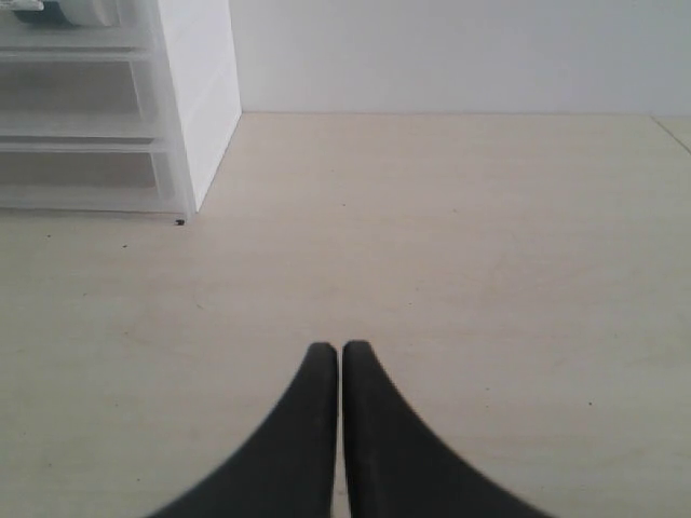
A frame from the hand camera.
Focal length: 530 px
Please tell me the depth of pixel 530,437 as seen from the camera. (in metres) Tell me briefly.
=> Pixel 530,437 is at a depth of 0.298 m.
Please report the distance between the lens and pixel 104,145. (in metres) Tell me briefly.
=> Pixel 104,145 appears at a camera distance of 0.435 m.
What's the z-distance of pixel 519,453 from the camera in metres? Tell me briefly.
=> In this image, the depth of pixel 519,453 is roughly 0.290 m.
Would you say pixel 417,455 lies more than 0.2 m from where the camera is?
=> Nope.
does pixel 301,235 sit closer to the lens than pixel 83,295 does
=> Nope.
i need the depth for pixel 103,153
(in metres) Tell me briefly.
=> The z-distance from the camera to pixel 103,153 is 0.447 m.
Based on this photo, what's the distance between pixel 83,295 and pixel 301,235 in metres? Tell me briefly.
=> Straight-line distance, pixel 83,295 to pixel 301,235: 0.174 m.
